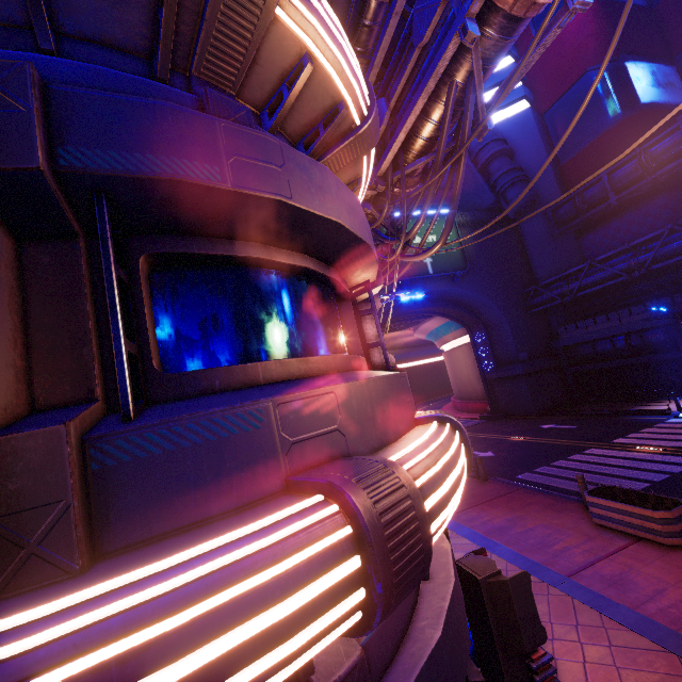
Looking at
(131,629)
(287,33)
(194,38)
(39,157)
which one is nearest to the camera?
(131,629)

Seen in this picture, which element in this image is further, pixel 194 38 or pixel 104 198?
pixel 194 38

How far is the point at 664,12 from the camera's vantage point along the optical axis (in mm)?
28734

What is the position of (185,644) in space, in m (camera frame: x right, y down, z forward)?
(-0.61, 1.19, 1.34)

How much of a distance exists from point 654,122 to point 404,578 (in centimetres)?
3803

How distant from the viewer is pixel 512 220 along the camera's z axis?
32.7 m

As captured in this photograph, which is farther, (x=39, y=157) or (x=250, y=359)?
(x=250, y=359)

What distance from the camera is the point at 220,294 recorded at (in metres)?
3.24

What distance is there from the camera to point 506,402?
31203 millimetres

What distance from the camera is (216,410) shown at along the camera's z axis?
7.32ft

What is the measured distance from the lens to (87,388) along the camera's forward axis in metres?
2.32

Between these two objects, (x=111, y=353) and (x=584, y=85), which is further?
(x=584, y=85)

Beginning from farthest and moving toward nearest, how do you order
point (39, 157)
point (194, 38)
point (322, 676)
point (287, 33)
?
point (287, 33) → point (194, 38) → point (322, 676) → point (39, 157)

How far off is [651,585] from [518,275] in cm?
2869

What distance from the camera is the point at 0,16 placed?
2.48 m

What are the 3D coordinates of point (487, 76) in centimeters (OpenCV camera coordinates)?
(303, -547, 704)

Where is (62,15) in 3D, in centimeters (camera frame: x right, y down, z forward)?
(-210, -246, 257)

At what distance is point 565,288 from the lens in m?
27.0

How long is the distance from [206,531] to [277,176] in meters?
2.79

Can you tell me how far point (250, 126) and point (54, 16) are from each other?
151 cm

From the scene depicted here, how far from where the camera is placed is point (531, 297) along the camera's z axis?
31.3 m

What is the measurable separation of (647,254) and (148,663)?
96.6ft

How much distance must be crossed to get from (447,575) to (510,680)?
310 cm
